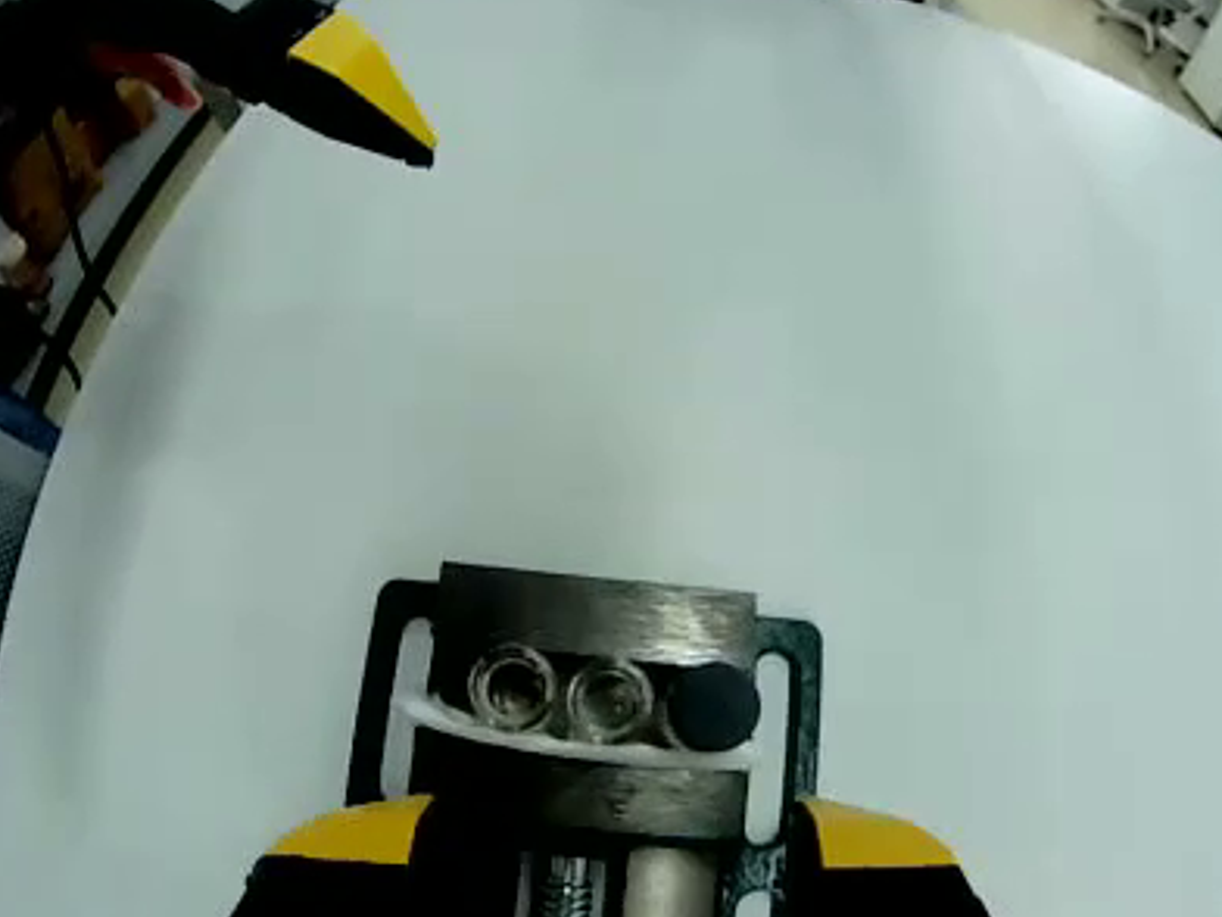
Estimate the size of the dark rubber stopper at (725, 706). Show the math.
Real size ~ 1.9 cm
Opposite edges: (668, 706), (759, 706)
Apparent size = 759 - 668 = 91 px
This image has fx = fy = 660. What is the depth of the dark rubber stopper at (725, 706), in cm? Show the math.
Distance = focal length * real size / apparent size = 660 * 1.9 / 91 = 13.8 cm
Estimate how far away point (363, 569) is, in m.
0.208
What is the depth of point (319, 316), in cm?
24.9
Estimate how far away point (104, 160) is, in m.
1.217
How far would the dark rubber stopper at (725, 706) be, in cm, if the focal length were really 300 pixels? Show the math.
Distance = focal length * real size / apparent size = 300 * 1.9 / 91 = 6.3 cm
